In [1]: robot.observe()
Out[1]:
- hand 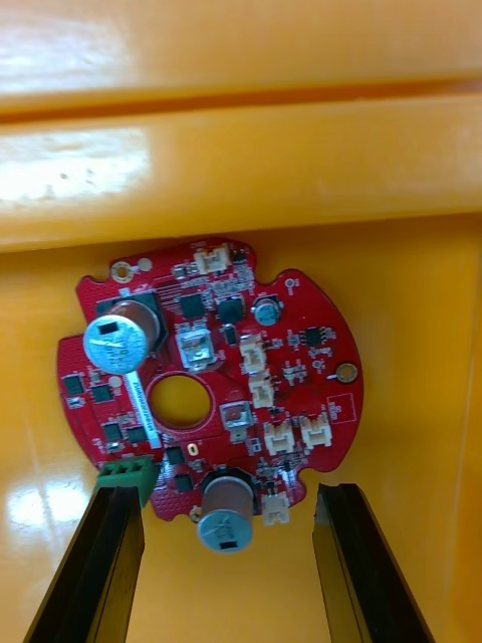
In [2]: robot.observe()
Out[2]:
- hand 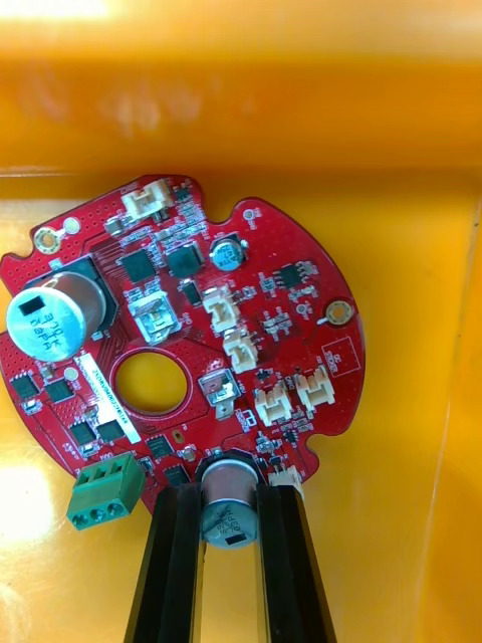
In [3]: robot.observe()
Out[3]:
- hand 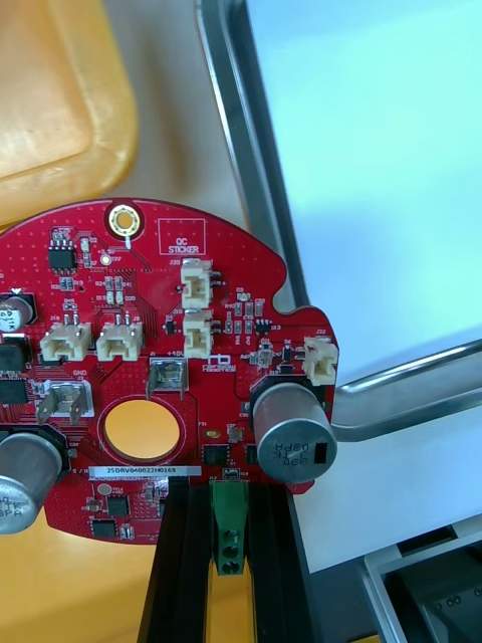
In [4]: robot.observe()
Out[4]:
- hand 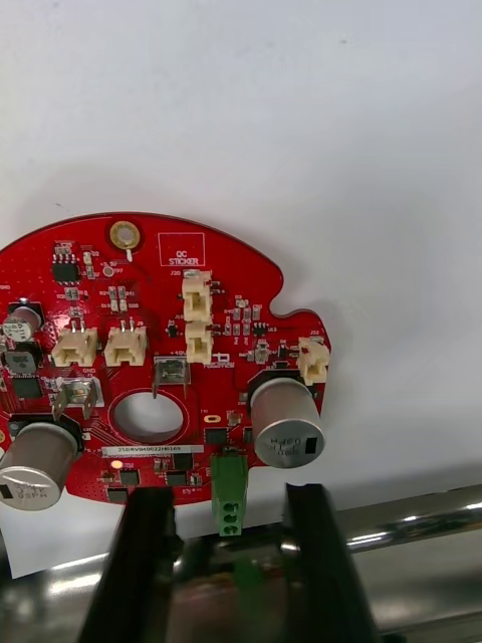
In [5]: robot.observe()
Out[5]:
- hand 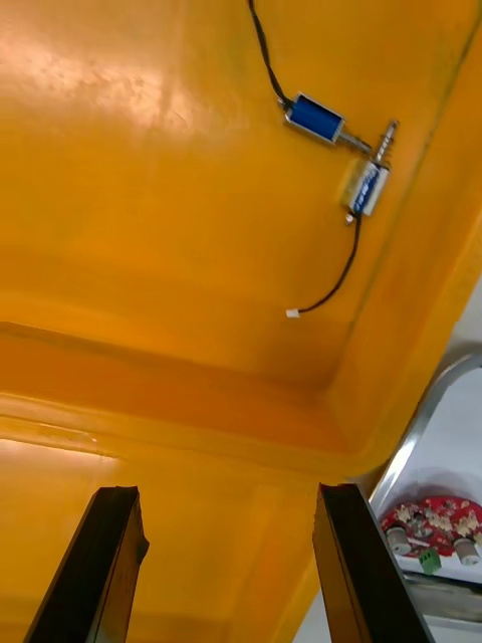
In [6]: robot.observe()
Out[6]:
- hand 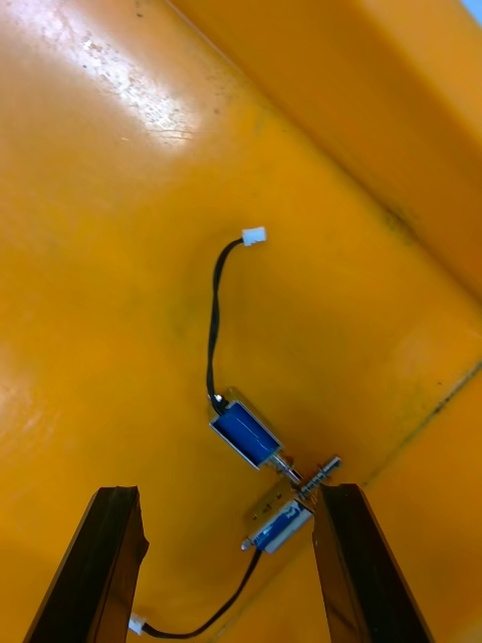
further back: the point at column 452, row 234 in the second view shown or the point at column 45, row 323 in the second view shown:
the point at column 452, row 234 in the second view shown
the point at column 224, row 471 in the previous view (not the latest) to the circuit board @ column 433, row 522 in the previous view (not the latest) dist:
205 millimeters
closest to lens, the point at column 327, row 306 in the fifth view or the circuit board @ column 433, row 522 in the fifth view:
the point at column 327, row 306 in the fifth view
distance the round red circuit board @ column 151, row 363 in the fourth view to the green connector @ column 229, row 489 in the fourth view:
41 millimeters
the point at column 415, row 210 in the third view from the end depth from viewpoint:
98 millimeters
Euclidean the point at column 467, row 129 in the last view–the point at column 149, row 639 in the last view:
253 millimeters
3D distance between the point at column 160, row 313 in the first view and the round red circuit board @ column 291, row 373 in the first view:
42 millimeters
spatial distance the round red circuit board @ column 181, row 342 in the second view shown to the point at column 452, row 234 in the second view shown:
79 millimeters
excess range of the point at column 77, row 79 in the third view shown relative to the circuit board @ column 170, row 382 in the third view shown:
33 millimeters
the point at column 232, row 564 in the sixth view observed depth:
191 millimeters
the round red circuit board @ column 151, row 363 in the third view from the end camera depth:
93 millimeters
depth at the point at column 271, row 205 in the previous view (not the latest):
237 millimeters
